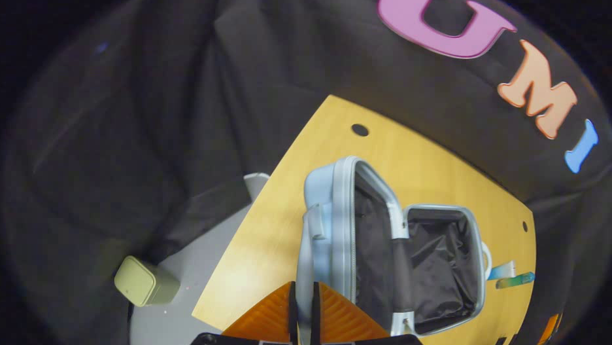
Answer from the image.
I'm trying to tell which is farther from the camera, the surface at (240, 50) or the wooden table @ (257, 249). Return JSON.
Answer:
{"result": "surface at (240, 50)"}
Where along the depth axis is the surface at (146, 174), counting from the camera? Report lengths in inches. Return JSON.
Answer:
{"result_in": 20.2}
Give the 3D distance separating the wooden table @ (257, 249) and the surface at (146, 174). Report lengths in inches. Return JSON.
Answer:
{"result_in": 18.5}
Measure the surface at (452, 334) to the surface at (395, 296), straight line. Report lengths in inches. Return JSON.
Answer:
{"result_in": 11.5}
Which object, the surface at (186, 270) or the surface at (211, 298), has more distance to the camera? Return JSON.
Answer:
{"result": "surface at (186, 270)"}
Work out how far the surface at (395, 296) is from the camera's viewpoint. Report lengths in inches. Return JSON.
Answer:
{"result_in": 10.0}
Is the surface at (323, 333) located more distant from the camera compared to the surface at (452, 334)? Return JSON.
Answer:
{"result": false}
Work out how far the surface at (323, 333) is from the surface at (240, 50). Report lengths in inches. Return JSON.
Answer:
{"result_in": 29.3}
